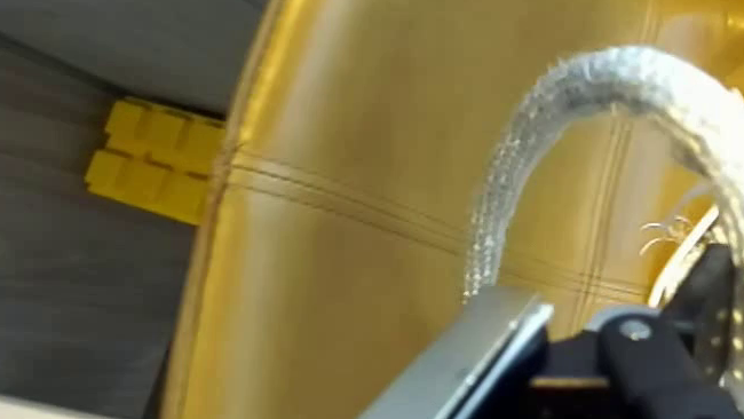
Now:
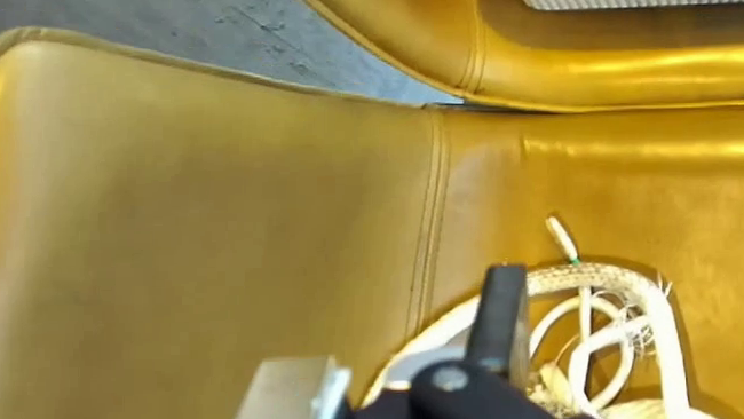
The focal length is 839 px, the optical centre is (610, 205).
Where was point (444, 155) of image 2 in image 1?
[656, 15]
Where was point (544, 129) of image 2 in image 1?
out of view
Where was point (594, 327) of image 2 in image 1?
out of view
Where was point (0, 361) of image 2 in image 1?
[341, 47]
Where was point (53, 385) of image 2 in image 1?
[369, 85]
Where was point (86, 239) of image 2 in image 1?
out of view
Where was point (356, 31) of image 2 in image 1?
out of view
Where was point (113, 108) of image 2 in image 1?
out of view
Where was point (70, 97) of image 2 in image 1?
out of view
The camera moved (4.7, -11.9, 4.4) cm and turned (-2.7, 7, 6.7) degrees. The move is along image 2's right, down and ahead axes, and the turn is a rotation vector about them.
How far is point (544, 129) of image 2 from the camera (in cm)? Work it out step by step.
Match in image 1: out of view, so can't triangulate
Depth ~ 52.8 cm
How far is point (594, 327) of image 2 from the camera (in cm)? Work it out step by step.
Match in image 1: out of view, so can't triangulate
Depth ~ 51.4 cm
